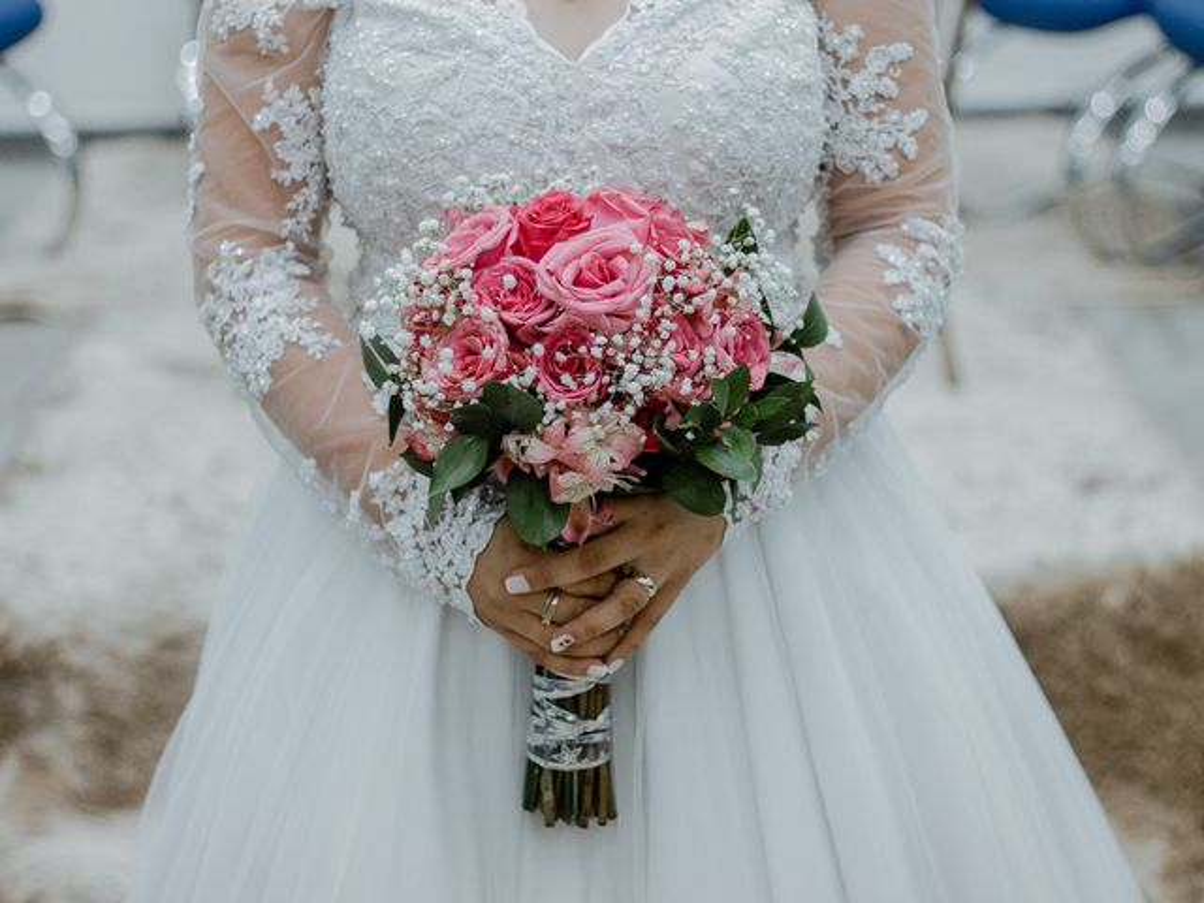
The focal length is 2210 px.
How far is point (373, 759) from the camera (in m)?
1.45
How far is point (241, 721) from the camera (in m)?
1.52
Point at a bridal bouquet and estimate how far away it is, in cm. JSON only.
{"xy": [587, 388], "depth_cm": 122.6}
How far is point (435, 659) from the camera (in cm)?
147.7
